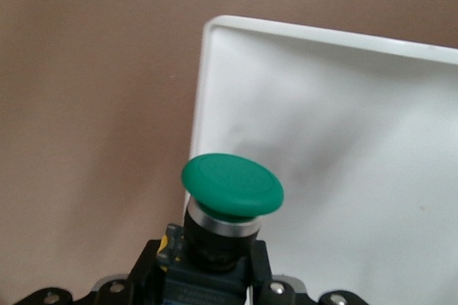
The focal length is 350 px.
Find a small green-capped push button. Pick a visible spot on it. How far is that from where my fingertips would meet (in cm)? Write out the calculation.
Where the fingertips would meet: at (207, 261), depth ≈ 16.4 cm
Small green-capped push button: at (235, 187), depth ≈ 12.7 cm
Ahead = object depth − fingertip depth = 12.7 − 16.4 = -3.7 cm
Right of the fingertips ≈ 1.2 cm
Down from the fingertips ≈ -4.0 cm
Total distance = √(ahead² + right² + down²) = √((-3.7)² + 1.2² + (-4.0)²) = 5.6 cm
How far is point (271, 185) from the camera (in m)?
0.13
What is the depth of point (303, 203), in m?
0.25
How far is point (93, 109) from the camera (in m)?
0.28
